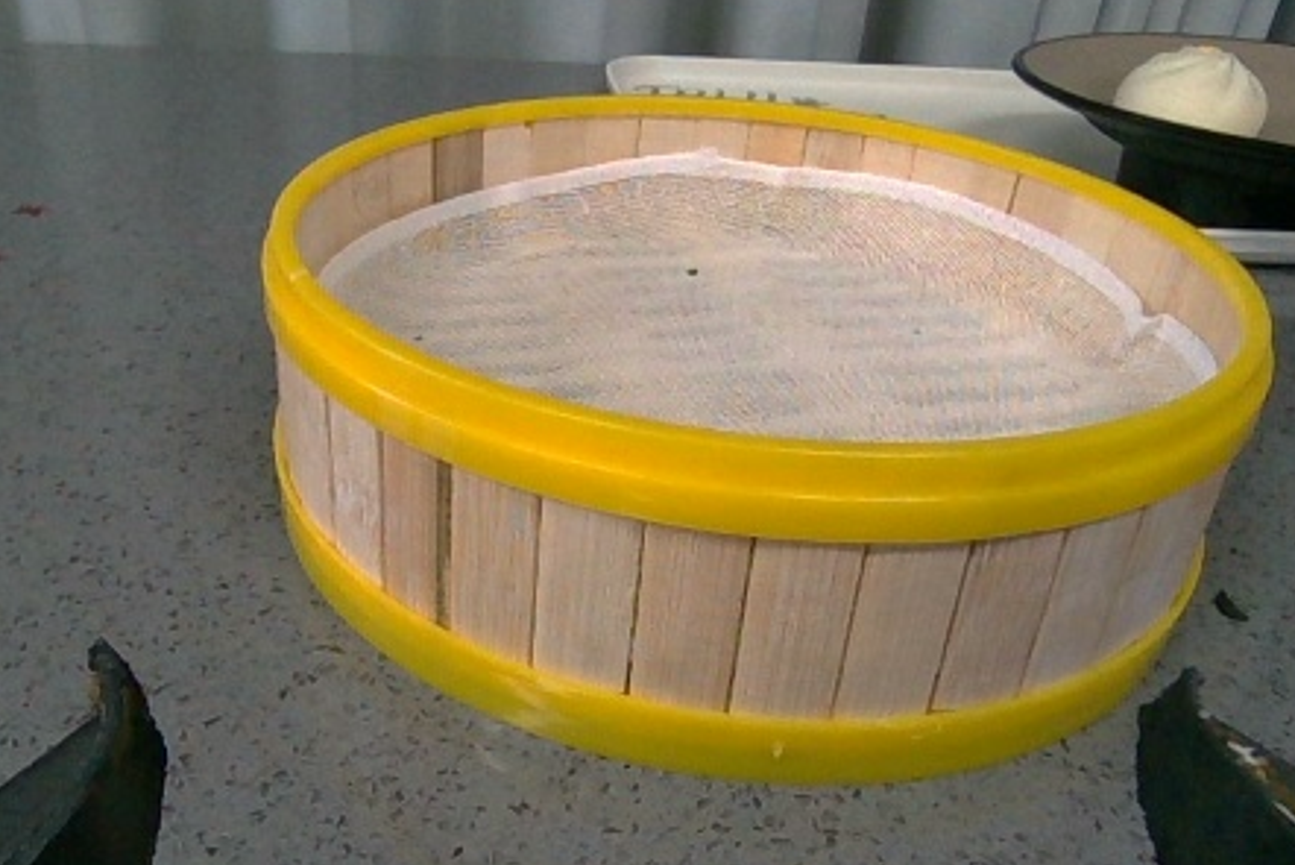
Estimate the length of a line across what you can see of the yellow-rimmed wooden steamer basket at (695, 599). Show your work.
Real size ≈ 17.7 cm
Edge pixels: (279, 388), (1216, 492)
Apparent size = √((1216 − 279)² + (492 − 388)²) = 943 px
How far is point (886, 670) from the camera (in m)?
0.195
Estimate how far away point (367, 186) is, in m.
0.303
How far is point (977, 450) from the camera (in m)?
0.180
